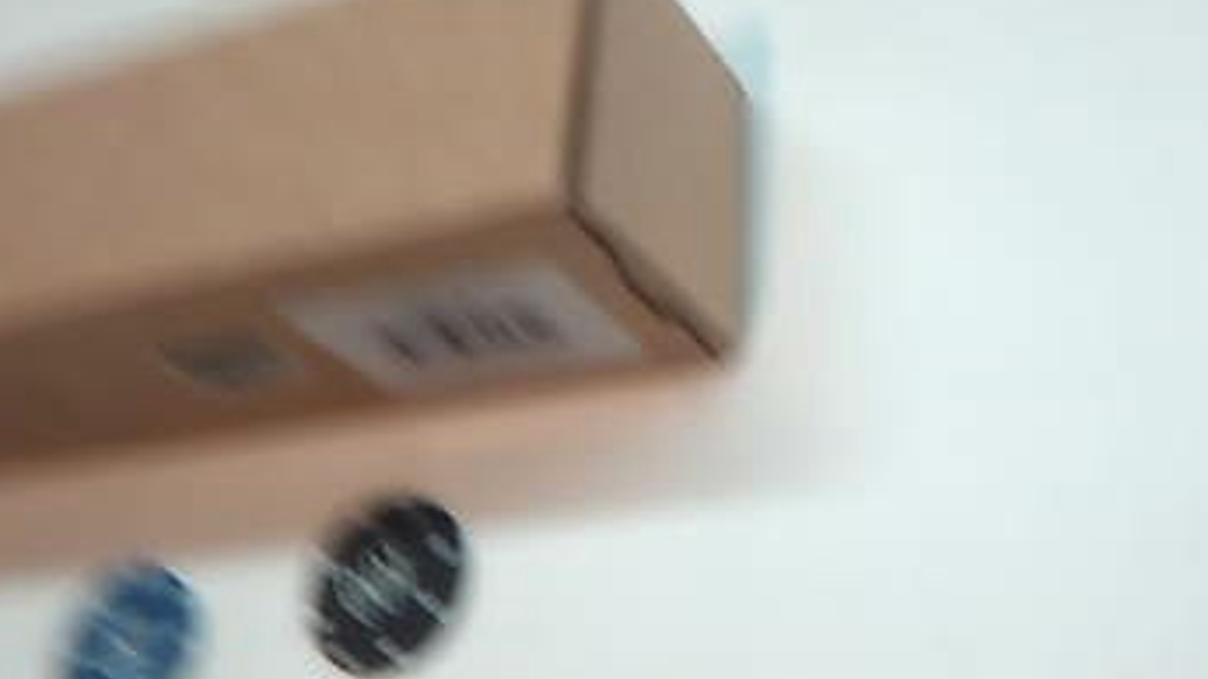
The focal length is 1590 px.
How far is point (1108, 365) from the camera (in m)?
0.267
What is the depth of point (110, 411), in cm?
35.5
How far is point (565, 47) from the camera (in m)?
0.264
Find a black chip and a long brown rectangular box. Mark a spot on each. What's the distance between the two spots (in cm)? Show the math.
Black chip: at (386, 582), depth ≈ 32.1 cm
Long brown rectangular box: at (169, 222), depth ≈ 29.6 cm
Difference across the image ≈ 7.8 cm
Depth difference = 32.1 - 29.6 = 2.5 cm
Straight-line distance = sqrt(difference across the image^2 + depth difference^2) = sqrt(7.8^2 + 2.5^2) = 8.2 cm
